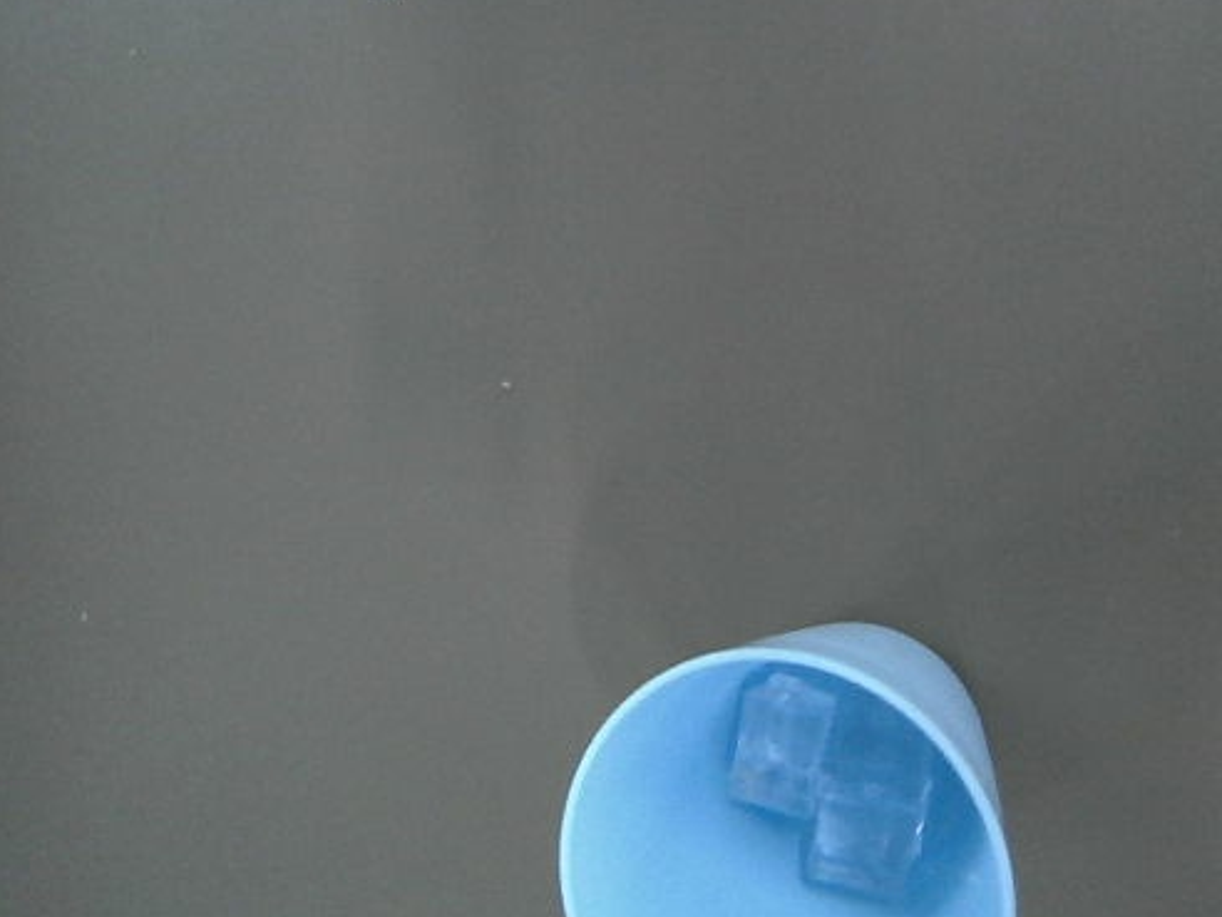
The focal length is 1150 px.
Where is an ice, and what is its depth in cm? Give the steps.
Pixel: (786, 714)
Edge pixels: (765, 806), (795, 677)
Size in the image = sqrt((795 - 765)^2 + (806 - 677)^2) = 132 px
Actual size: about 3.0 cm
Distance = focal length * actual size / size in the image = 1150 * 3.0 / 132 = 26.1 cm
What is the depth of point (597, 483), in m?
0.29
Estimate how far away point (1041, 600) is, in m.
0.26
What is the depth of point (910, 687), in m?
0.20
